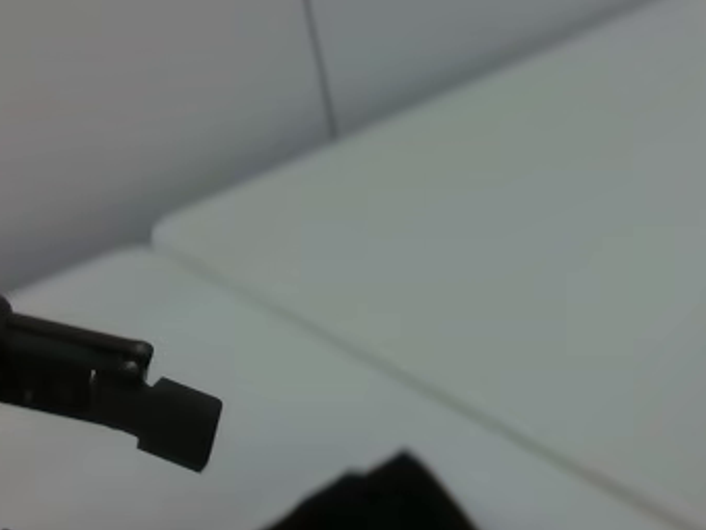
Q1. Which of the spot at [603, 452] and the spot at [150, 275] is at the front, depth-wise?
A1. The spot at [603, 452]

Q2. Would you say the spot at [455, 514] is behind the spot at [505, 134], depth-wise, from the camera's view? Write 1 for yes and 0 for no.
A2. 0

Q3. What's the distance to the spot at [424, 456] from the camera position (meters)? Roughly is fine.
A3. About 0.55 m

